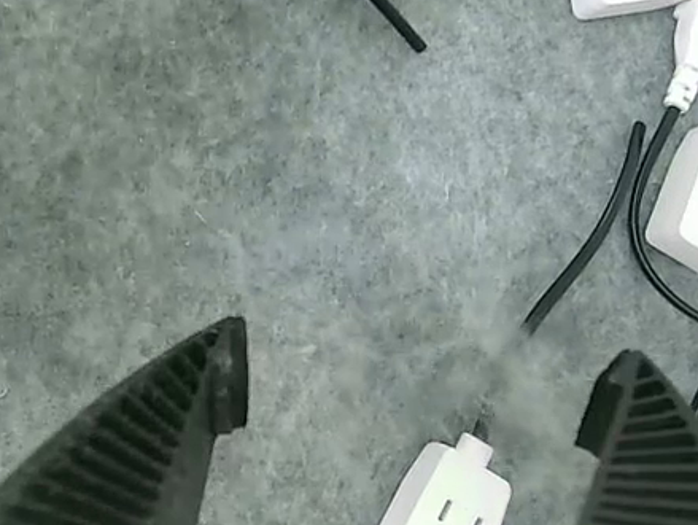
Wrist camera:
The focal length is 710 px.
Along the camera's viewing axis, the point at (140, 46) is 22.7 cm out.
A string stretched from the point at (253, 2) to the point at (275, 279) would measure 9.3 cm.
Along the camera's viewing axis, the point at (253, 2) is 23.6 cm out.
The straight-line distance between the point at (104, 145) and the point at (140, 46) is 3.5 cm.
